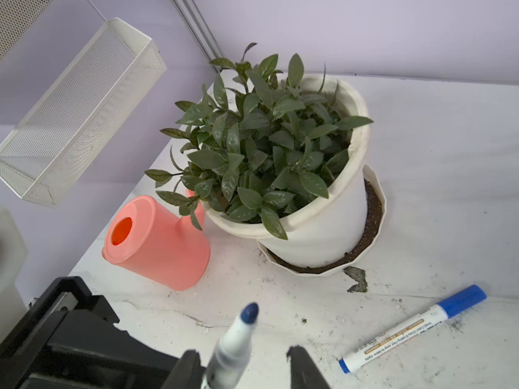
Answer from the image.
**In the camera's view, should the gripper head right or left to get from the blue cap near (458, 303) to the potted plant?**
left

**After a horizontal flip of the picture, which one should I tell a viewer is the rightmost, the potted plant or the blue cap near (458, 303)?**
the potted plant

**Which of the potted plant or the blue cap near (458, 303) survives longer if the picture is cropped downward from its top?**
the blue cap

